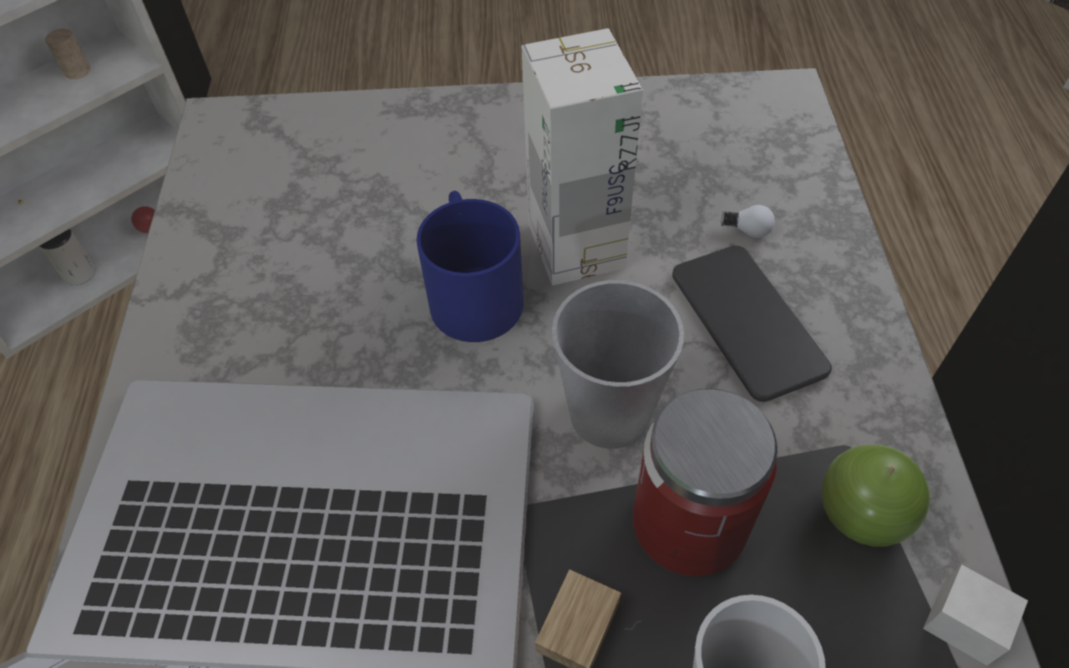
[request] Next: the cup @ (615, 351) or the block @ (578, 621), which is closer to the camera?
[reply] the block
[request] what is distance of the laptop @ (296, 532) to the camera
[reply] 61.1 cm
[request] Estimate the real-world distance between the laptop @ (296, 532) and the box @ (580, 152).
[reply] 33.8 cm
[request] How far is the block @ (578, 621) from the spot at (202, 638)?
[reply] 24.5 cm
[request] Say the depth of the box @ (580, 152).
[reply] 63.5 cm
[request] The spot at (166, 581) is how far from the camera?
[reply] 59.2 cm
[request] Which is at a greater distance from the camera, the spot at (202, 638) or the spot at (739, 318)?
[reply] the spot at (739, 318)
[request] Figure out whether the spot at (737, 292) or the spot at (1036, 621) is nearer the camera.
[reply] the spot at (737, 292)
